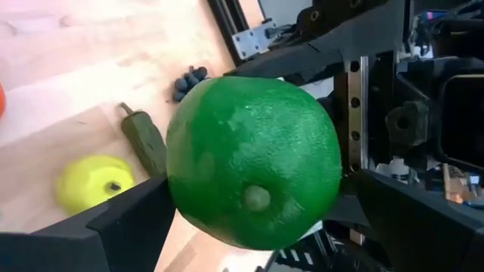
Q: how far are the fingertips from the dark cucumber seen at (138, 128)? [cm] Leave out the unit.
24.8
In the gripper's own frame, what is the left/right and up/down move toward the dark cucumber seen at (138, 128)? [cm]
14.4 to the left; 3.8 down
